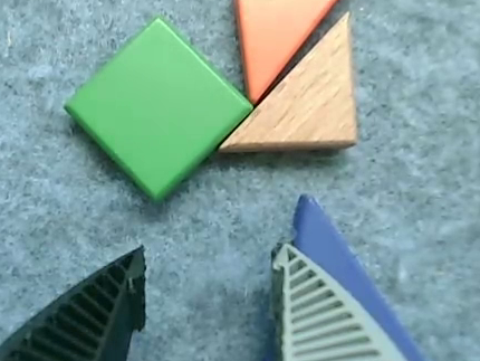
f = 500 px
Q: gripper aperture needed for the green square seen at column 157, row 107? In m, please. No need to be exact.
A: It's about 0.03 m across.
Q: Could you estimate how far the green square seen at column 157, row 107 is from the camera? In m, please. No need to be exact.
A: 0.13 m from the camera.
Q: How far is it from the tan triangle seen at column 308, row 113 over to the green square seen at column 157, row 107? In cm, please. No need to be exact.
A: About 4 cm, straight-line.
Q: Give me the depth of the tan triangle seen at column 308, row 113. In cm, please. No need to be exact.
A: Looks like 13 cm.
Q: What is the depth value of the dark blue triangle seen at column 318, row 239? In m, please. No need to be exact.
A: 0.12 m or so.
